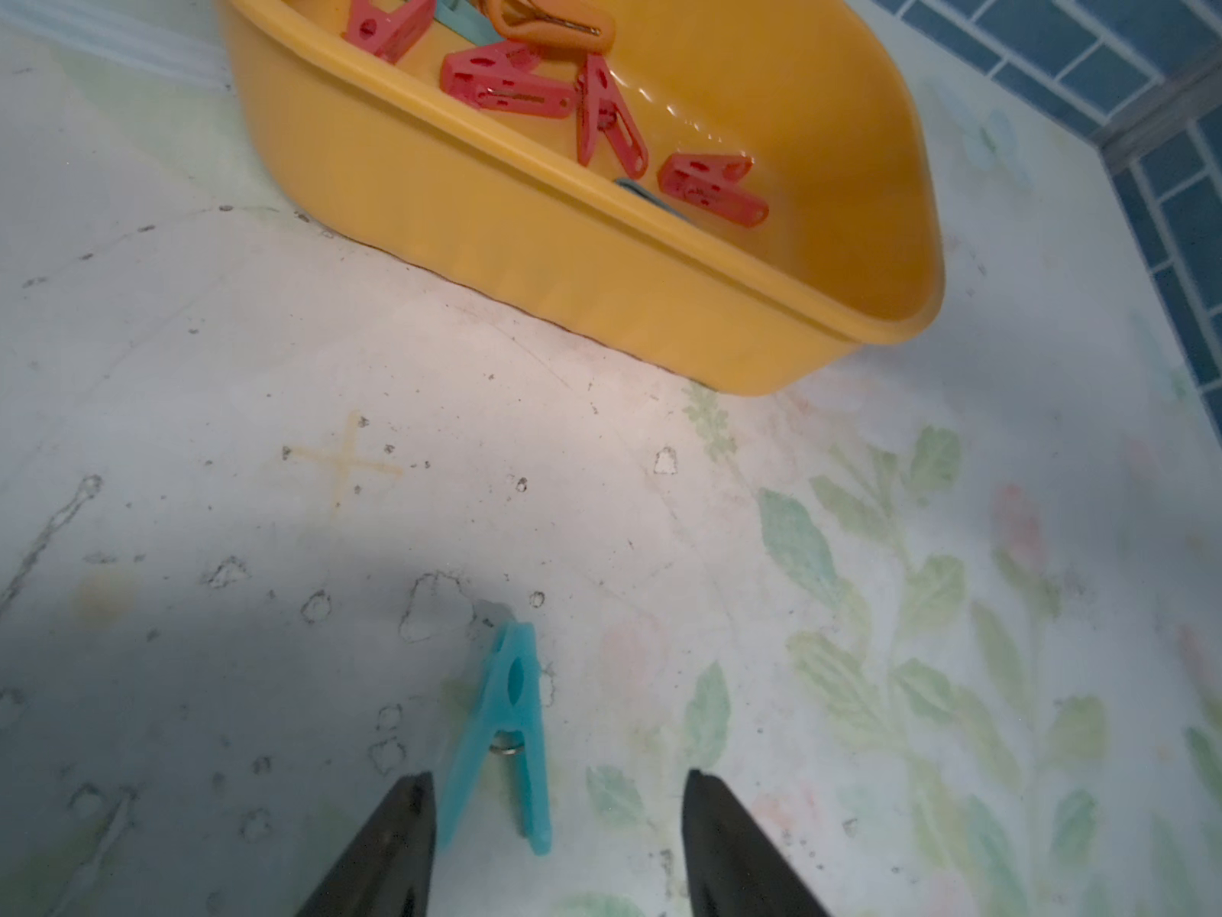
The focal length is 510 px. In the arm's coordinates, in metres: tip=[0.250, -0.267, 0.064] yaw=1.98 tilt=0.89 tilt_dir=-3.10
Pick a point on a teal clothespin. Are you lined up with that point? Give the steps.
Teal clothespin: at (510, 711)
Going straight down, the gripper lands at: (490, 753)
Error right in the image ≈ 0.005 m
Error up in the image ≈ 0.010 m
Image right, in the arm's axes = (cos(yaw), sin(yaw)) = (cos(1.98), sin(1.98)) = (-0.398, 0.917)
Image up, in the arm's axes = (-sin(yaw), cos(yaw)) = (-0.917, -0.398)
Move = error right * image right + error up * image up = 0.005 * (-0.398, 0.917) + 0.010 * (-0.917, -0.398) = (-0.011, 0.001) m
New position = tip + move = (0.250, -0.267) + (-0.011, 0.001) = (0.239, -0.266) m
Length of the move = sqrt((-0.011)^2 + 0.001^2) = 0.011 m
Lined up (within 0.02 m)? 0.011 < 0.02, so yes
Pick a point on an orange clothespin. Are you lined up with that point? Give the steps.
Orange clothespin: at (592, 30)
Going straight down, the gripper lands at: (490, 753)
Error right in the image ≈ 0.030 m
Error up in the image ≈ 0.264 m
Image right, in the arm's axes = (cos(yaw), sin(yaw)) = (cos(1.98), sin(1.98)) = (-0.398, 0.917)
Image up, in the arm's axes = (-sin(yaw), cos(yaw)) = (-0.917, -0.398)
Move = error right * image right + error up * image up = 0.030 * (-0.398, 0.917) + 0.264 * (-0.917, -0.398) = (-0.254, -0.078) m
New position = tip + move = (0.250, -0.267) + (-0.254, -0.078) = (-0.004, -0.345) m
Length of the move = sqrt((-0.254)^2 + (-0.078)^2) = 0.266 m
Lined up (within 0.02 m)? 0.266 >= 0.02, so no
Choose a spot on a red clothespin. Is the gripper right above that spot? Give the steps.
Red clothespin: at (699, 179)
Going straight down, the gripper lands at: (490, 753)
Error right in the image ≈ 0.088 m
Error up in the image ≈ 0.219 m
Image right, in the arm's axes = (cos(yaw), sin(yaw)) = (cos(1.98), sin(1.98)) = (-0.398, 0.917)
Image up, in the arm's axes = (-sin(yaw), cos(yaw)) = (-0.917, -0.398)
Move = error right * image right + error up * image up = 0.088 * (-0.398, 0.917) + 0.219 * (-0.917, -0.398) = (-0.236, -0.006) m
New position = tip + move = (0.250, -0.267) + (-0.236, -0.006) = (0.014, -0.273) m
Length of the move = sqrt((-0.236)^2 + (-0.006)^2) = 0.236 m
Lined up (within 0.02 m)? 0.236 >= 0.02, so no
